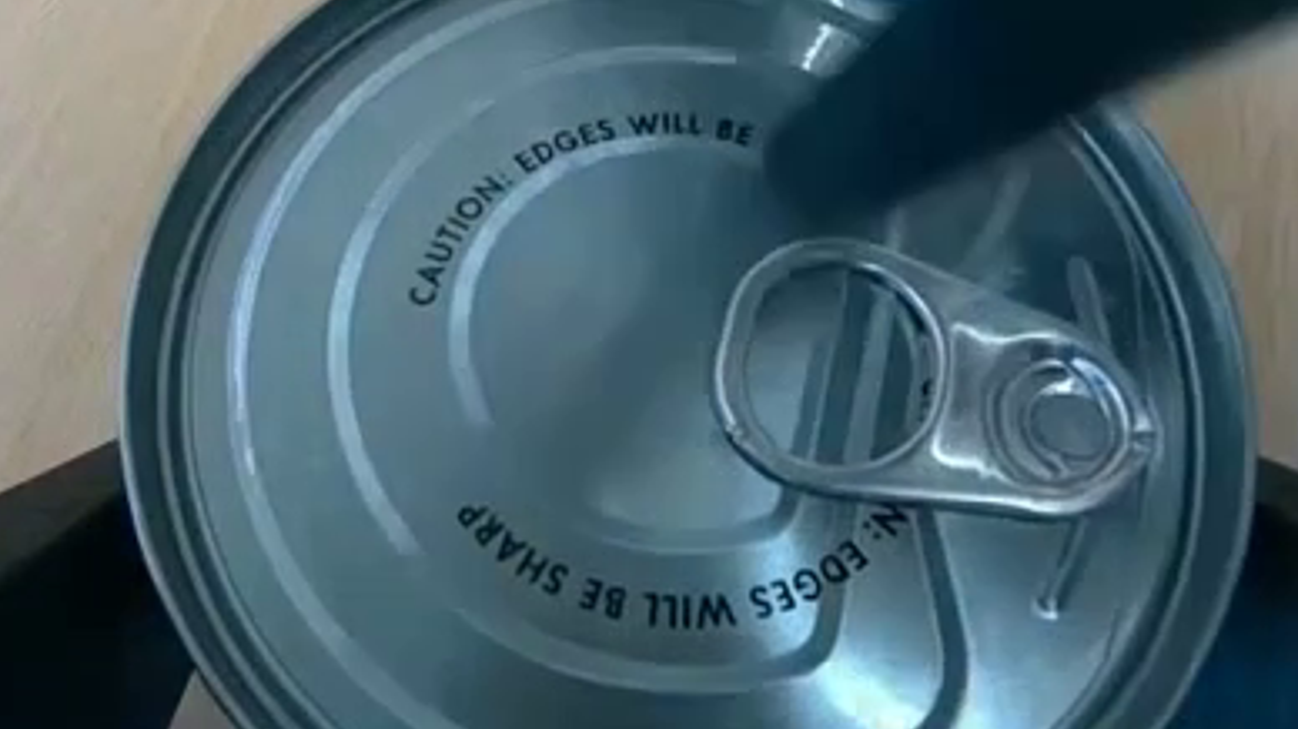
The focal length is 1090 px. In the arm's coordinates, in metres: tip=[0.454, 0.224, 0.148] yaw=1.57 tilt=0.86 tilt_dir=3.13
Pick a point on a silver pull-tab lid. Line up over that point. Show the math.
Silver pull-tab lid: at (1028, 443)
Going straight down, the gripper lands at: (657, 447)
Offset right in the picture ≈ 0.023 m
Offset up in the picture ≈ -0.012 m
Picture right, in the arm's axes = (cos(yaw), sin(yaw)) = (cos(1.57), sin(1.57)) = (0.001, 1.000)
Picture up, in the arm's axes = (-sin(yaw), cos(yaw)) = (-1.000, 0.001)
Move = offset right × picture right + offset up × picture up = 0.023 × (0.001, 1.000) + (-0.012) × (-1.000, 0.001) = (0.012, 0.023) m
Target = tip + move = (0.454, 0.224) + (0.012, 0.023) = (0.466, 0.247) m
Length of the move = √(0.012² + 0.023²) = 0.026 m
Lined up to begin with (within 0.02 m)? 0.026 ≥ 0.02, so no
